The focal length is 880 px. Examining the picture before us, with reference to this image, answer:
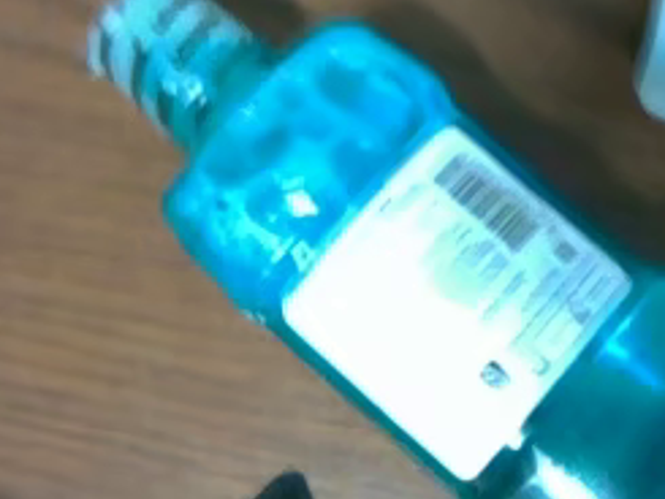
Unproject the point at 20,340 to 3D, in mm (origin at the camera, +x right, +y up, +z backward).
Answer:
(-79, -23, -251)

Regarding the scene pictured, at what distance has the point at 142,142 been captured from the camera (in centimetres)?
25.1

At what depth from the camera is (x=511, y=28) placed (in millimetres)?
234

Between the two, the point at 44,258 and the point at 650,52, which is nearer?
the point at 650,52

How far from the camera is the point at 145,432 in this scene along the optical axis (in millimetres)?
240

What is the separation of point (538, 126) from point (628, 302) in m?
0.067

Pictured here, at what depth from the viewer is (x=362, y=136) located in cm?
20.1

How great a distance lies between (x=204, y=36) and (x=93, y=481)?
0.380 feet

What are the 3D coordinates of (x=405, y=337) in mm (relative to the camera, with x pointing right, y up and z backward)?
(17, -19, -192)

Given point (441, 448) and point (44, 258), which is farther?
point (44, 258)

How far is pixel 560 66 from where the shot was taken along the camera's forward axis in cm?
23.0

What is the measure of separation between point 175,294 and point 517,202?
3.85 inches

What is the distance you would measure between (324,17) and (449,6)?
34mm

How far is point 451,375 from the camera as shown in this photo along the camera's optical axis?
0.188m

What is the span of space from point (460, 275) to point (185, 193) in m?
0.066

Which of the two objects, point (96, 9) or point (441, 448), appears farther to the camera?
point (96, 9)

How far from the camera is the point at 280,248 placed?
0.662ft

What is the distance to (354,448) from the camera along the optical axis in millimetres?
229

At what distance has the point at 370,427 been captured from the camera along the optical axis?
0.229 m

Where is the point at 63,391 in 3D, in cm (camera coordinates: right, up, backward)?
(-6.7, -3.6, -24.6)
